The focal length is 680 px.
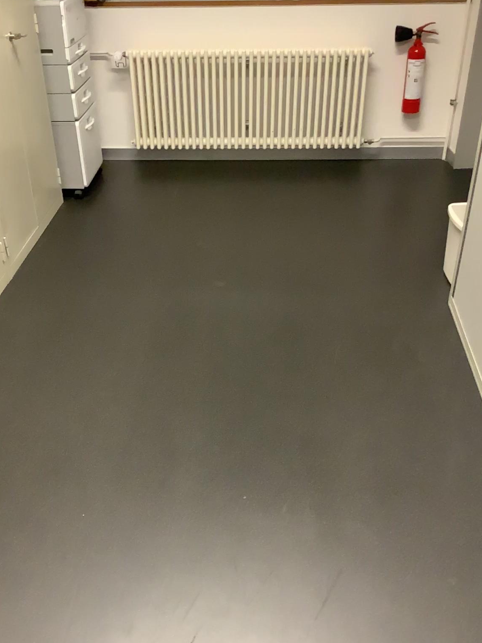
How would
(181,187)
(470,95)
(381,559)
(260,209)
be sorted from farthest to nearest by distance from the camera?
(181,187), (260,209), (470,95), (381,559)

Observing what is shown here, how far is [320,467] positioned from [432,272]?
1.43m

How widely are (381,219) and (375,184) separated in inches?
22.0

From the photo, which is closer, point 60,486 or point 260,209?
point 60,486

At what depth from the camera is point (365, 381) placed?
2423mm

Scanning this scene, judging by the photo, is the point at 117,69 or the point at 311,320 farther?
the point at 117,69

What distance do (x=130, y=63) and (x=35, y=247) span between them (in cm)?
151

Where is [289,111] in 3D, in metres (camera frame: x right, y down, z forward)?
(0.31, -1.34, 4.34)

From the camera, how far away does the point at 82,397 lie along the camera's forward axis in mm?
2340

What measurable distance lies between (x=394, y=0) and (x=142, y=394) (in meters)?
3.20

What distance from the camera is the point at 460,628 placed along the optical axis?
62.4 inches

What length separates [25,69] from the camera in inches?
131

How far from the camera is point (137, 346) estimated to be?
103 inches

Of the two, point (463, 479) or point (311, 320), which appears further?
point (311, 320)

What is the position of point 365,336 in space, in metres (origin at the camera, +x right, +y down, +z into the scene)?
(0.49, 0.06, 2.67)

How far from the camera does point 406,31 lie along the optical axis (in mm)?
4170

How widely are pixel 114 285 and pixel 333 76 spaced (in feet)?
6.98

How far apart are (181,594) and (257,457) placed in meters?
0.54

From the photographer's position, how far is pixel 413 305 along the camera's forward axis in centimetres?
288

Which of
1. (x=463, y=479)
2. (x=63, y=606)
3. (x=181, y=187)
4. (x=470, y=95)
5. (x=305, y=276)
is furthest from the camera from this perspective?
(x=181, y=187)

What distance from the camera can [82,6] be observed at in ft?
12.7

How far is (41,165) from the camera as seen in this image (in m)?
3.55

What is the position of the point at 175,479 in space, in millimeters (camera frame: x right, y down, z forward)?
(-197, 472, 2003)
